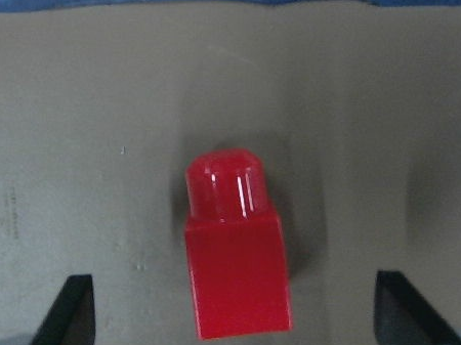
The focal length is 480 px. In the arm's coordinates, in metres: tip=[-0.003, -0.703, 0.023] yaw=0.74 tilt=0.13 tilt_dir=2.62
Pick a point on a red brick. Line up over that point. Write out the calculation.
Red brick: at (235, 262)
Going straight down, the gripper lands at: (231, 285)
Gap right in the picture: about 0.001 m
Gap up in the picture: about 0.010 m
Picture right, in the arm's axes = (cos(yaw), sin(yaw)) = (cos(0.74), sin(0.74)) = (0.738, 0.674)
Picture up, in the arm's axes = (-sin(yaw), cos(yaw)) = (-0.674, 0.738)
Move = gap right * picture right + gap up * picture up = 0.001 * (0.738, 0.674) + 0.010 * (-0.674, 0.738) = (-0.006, 0.008) m
Goal = tip + move = (-0.003, -0.703) + (-0.006, 0.008) = (-0.009, -0.695) m
Distance to move = sqrt((-0.006)^2 + 0.008^2) = 0.010 m
Lined up already (within 0.02 m)? 0.010 < 0.02, so yes
